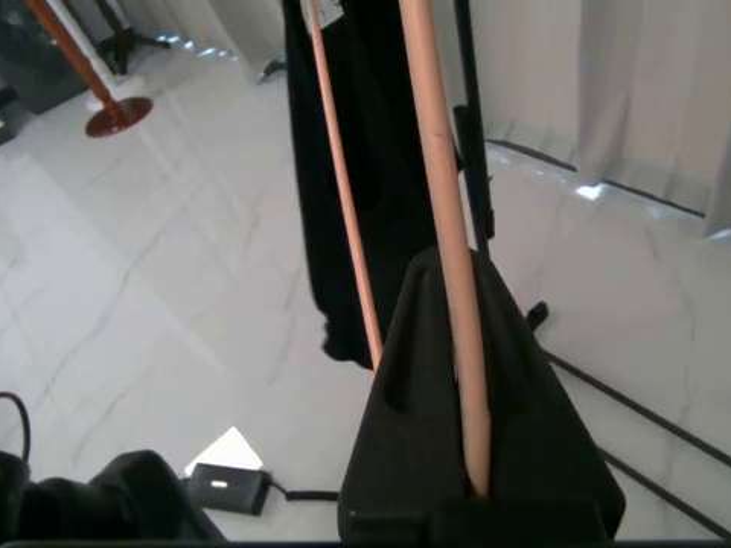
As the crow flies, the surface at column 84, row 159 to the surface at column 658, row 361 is 2838 mm.
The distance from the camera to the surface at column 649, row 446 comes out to 1041 mm.
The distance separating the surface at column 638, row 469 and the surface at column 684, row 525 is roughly 130 mm.
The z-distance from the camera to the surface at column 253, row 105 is 2640 mm.
